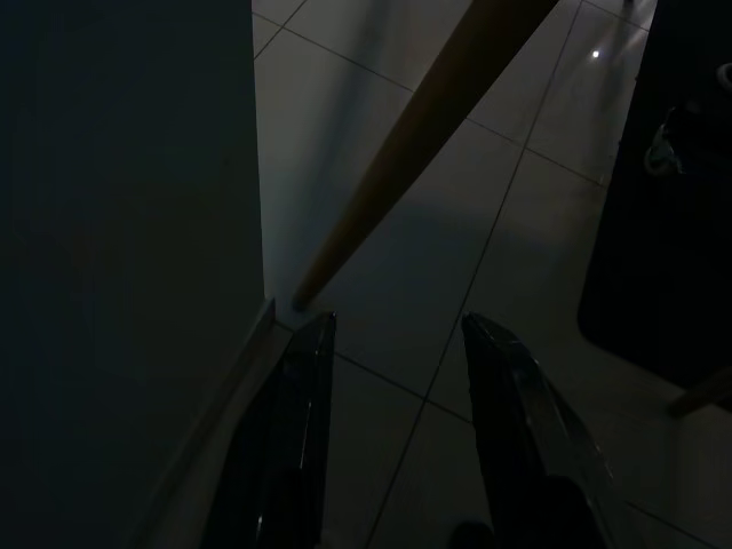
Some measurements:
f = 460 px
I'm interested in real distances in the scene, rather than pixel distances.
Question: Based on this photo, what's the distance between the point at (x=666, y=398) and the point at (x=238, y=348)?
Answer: 76.9 cm

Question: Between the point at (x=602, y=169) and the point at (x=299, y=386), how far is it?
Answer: 111.0 cm

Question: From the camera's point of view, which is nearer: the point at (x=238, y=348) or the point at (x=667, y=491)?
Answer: The point at (x=238, y=348)

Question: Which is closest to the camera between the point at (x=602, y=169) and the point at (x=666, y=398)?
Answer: The point at (x=666, y=398)

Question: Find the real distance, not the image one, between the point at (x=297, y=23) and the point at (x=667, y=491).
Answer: 117.5 cm

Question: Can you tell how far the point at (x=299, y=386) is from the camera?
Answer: 7.9 cm

